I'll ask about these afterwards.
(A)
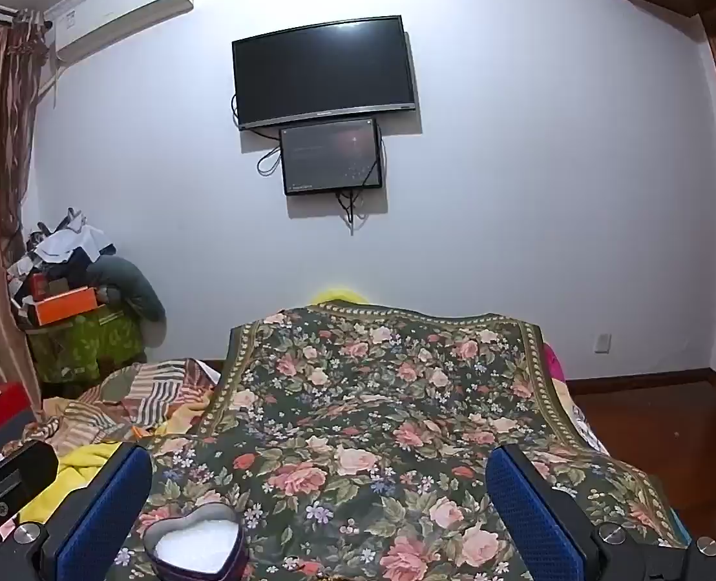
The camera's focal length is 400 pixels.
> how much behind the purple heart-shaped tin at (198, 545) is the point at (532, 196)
~1.26 m
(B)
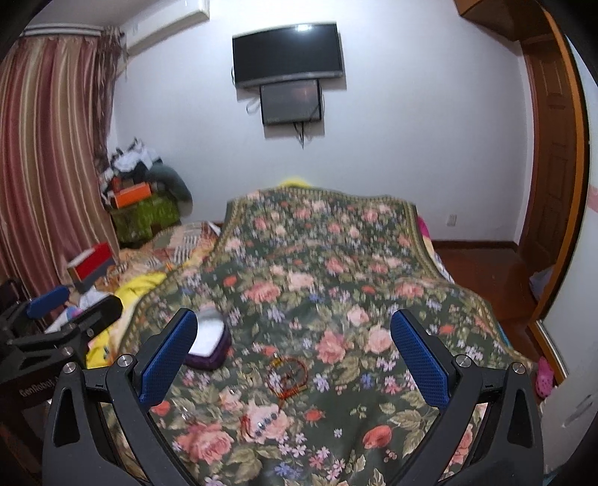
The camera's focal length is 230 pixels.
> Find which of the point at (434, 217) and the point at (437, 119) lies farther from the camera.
the point at (434, 217)
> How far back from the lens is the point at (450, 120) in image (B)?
~1.18 m
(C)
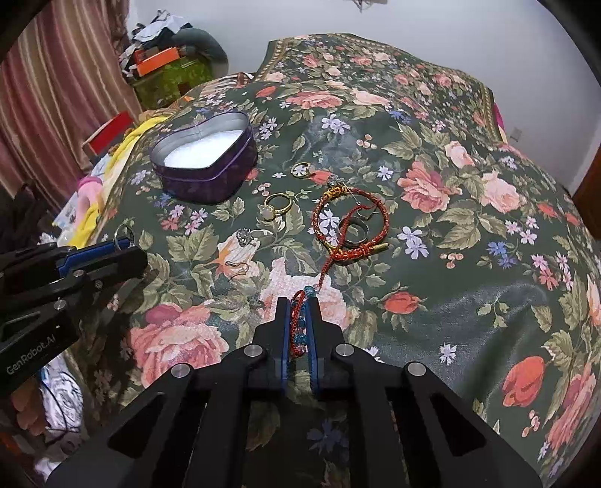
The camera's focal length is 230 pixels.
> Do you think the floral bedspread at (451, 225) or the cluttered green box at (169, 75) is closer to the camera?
the floral bedspread
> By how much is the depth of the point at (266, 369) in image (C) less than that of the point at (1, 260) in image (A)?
1.29 m
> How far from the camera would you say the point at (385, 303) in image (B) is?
~0.35 m
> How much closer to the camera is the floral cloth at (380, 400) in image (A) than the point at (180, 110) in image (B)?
0.76 m
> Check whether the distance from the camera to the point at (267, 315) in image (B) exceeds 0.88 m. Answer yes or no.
no
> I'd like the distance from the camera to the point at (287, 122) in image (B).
~1.37 m
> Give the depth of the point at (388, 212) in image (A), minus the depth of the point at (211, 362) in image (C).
1.53 m
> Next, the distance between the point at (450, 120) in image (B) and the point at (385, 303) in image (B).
~1.65 m
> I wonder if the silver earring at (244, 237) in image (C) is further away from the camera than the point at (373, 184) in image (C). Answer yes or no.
no
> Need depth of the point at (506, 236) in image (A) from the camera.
~1.61 m
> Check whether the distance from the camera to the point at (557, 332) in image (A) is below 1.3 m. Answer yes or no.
no
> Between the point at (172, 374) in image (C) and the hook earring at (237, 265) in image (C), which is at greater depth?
the hook earring at (237, 265) in image (C)
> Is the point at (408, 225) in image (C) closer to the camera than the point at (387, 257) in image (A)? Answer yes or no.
yes
